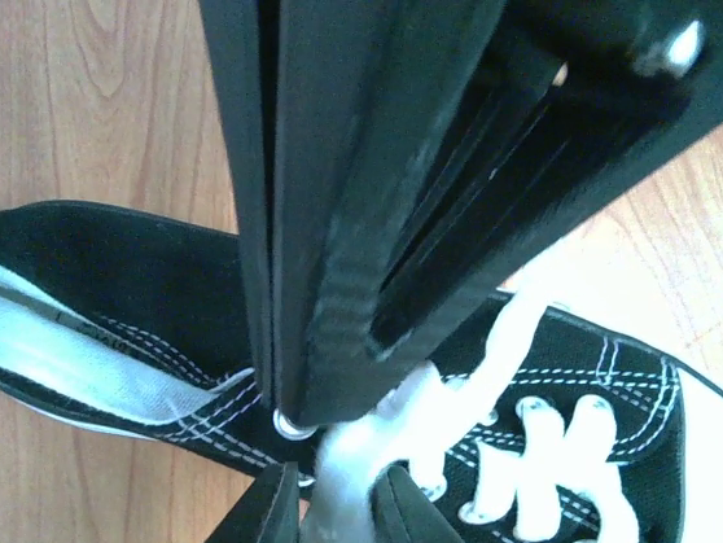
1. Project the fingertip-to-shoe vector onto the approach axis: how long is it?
4.3 cm.
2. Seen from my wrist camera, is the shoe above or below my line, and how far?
Up by 1.8 cm.
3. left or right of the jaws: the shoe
Left.
